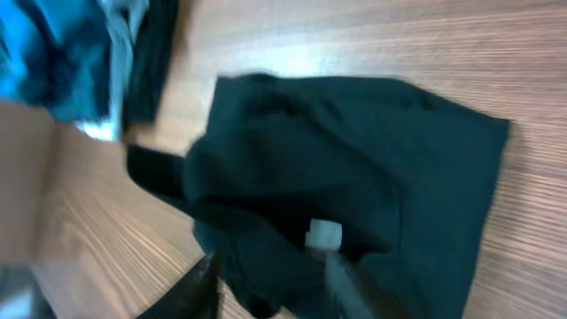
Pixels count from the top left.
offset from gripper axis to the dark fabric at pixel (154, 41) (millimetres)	186 left; 54 up
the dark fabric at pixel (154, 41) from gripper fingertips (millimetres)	423
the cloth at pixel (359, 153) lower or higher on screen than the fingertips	higher
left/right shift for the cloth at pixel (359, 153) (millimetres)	56 right
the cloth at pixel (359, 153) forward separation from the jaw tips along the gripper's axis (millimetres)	120
